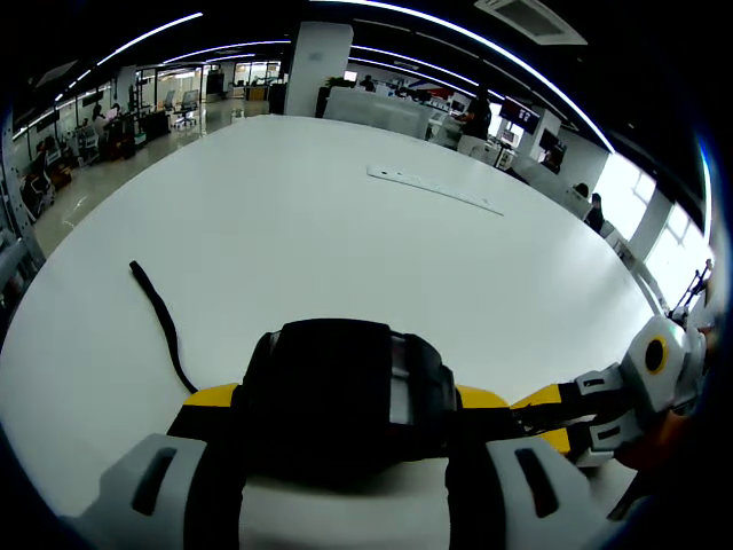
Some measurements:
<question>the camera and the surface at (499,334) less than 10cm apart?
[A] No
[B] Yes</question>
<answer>A</answer>
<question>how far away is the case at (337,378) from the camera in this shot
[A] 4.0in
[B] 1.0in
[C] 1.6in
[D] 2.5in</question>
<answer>D</answer>
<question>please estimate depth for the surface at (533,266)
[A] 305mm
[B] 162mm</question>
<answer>A</answer>
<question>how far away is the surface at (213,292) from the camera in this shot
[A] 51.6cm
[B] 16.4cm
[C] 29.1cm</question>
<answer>B</answer>
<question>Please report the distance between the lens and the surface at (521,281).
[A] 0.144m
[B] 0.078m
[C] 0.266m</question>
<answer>C</answer>
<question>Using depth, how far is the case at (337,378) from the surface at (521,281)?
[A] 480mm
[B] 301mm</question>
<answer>B</answer>
